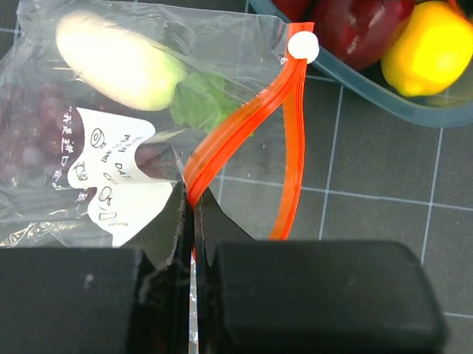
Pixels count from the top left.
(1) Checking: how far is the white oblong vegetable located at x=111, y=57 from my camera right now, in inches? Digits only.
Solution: 11.3
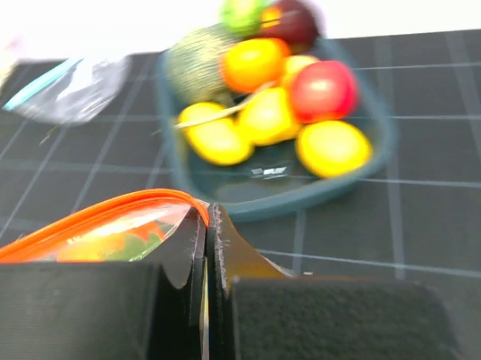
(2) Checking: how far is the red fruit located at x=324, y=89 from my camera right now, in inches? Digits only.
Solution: 15.6
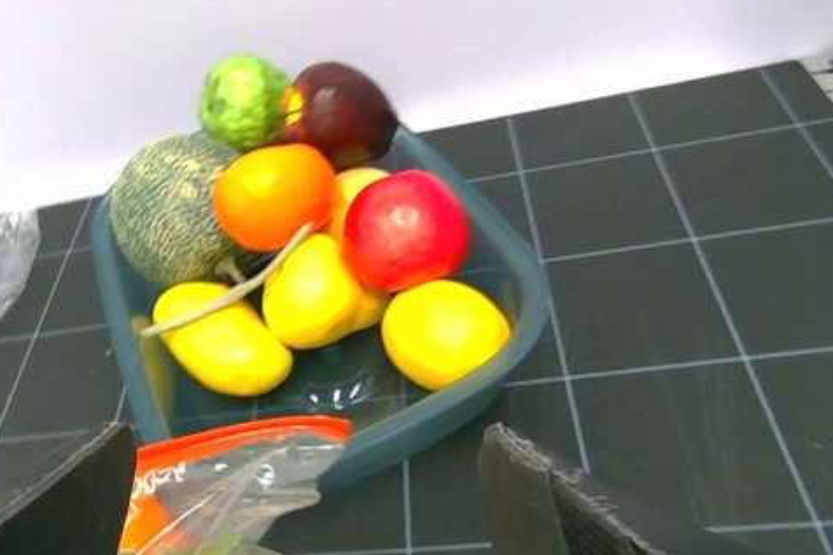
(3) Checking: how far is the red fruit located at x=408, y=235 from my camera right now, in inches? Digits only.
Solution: 16.1
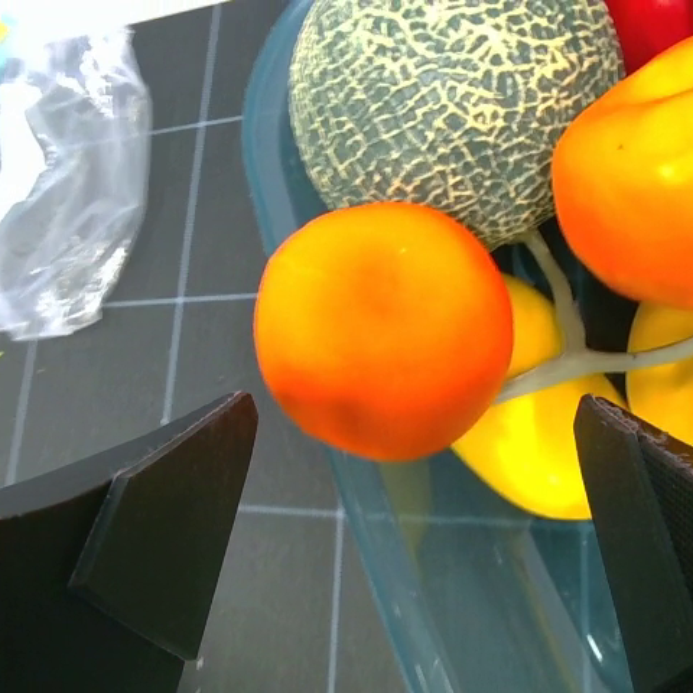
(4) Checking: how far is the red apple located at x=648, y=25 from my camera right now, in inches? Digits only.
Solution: 7.4
